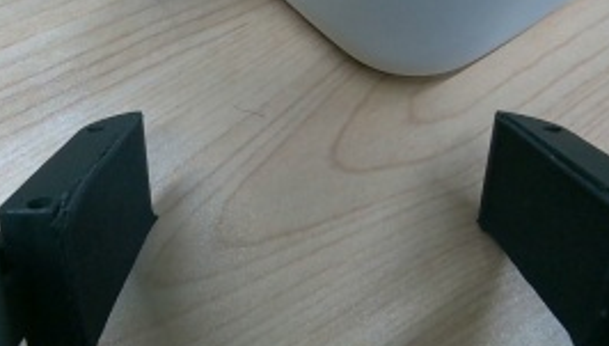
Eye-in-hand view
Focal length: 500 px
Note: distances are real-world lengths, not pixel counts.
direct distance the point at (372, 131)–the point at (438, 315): 4.1 centimetres
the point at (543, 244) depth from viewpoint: 7.7 centimetres
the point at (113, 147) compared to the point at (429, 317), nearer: the point at (113, 147)
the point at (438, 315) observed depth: 9.9 centimetres
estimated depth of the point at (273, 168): 11.0 centimetres
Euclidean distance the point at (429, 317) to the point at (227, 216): 4.5 centimetres
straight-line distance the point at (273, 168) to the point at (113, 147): 3.9 centimetres
